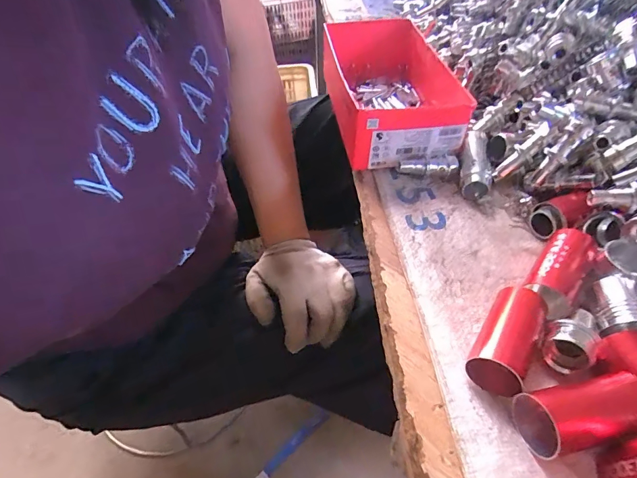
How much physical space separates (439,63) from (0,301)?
38.2 cm

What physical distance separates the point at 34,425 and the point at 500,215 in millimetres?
853

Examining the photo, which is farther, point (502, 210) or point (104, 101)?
point (502, 210)

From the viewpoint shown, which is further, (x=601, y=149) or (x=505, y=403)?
(x=601, y=149)

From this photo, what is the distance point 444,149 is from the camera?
34.5cm

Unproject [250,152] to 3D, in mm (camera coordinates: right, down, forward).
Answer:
(-72, -92, 410)

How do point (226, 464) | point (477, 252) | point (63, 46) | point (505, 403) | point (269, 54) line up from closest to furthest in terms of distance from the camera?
1. point (63, 46)
2. point (505, 403)
3. point (477, 252)
4. point (269, 54)
5. point (226, 464)

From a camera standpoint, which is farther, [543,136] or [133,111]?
[543,136]

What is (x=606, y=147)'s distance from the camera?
282mm

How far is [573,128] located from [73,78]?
1.087 feet

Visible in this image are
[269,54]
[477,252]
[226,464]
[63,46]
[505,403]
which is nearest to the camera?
[63,46]

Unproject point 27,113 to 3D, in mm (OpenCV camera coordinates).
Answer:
(-143, -62, 189)

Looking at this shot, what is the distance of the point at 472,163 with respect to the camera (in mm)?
333

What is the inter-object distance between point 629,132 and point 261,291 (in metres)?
0.333

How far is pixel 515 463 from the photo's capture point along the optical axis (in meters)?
0.191

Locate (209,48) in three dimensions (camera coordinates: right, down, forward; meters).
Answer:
(-0.080, -0.139, 0.281)

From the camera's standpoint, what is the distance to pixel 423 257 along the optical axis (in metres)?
0.285

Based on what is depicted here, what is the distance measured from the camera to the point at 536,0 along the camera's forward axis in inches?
15.49

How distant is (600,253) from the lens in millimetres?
255

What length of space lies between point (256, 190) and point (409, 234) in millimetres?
192

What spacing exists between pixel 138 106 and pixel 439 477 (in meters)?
0.254

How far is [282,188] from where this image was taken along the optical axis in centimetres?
42.4

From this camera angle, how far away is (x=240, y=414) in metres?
0.791
